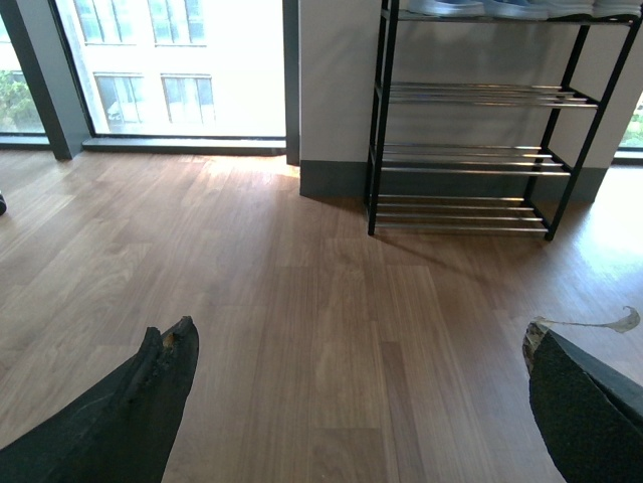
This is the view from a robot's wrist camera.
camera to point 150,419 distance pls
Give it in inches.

It's roughly 3.0 in from the lens.

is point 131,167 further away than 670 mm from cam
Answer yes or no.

Yes.

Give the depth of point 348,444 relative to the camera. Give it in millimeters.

Depth: 597 mm.

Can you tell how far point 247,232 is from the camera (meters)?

I'd say 1.096 m.

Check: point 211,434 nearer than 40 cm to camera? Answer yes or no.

No.

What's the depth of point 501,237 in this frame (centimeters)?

About 106.7 cm.

